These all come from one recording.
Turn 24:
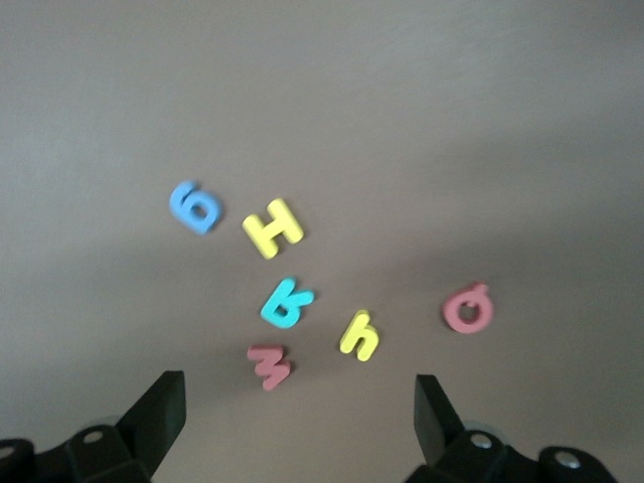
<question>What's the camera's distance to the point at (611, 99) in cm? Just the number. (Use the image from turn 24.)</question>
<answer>25.0</answer>
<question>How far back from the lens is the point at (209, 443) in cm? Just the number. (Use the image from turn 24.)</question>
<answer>31.2</answer>
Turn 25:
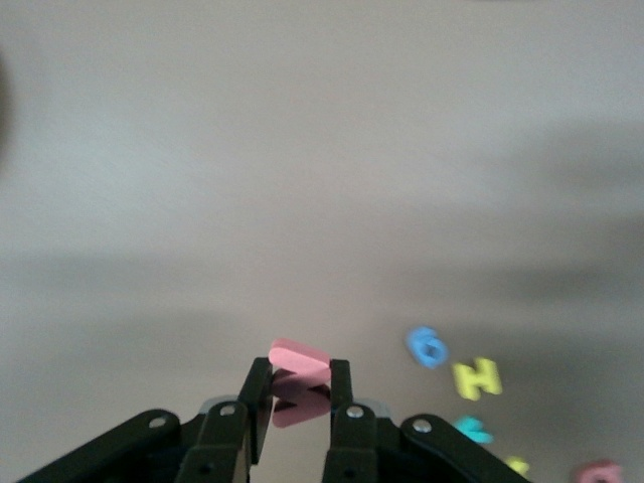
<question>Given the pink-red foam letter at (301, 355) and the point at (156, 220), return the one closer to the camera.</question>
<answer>pink-red foam letter at (301, 355)</answer>
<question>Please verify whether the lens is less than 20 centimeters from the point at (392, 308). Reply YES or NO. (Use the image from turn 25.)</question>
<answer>NO</answer>
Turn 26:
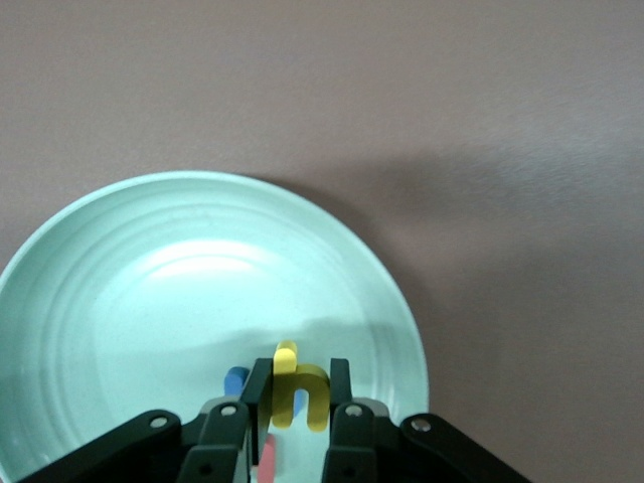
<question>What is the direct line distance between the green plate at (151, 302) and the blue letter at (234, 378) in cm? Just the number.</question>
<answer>5.5</answer>
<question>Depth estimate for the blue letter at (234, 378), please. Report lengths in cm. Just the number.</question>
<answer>18.6</answer>
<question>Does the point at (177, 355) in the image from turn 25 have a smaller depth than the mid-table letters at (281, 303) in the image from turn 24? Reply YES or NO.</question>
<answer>NO</answer>
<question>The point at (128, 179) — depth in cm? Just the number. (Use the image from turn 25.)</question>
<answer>33.2</answer>
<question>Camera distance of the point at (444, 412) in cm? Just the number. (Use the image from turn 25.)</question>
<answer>35.1</answer>
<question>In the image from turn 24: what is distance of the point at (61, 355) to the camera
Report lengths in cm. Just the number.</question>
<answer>29.3</answer>
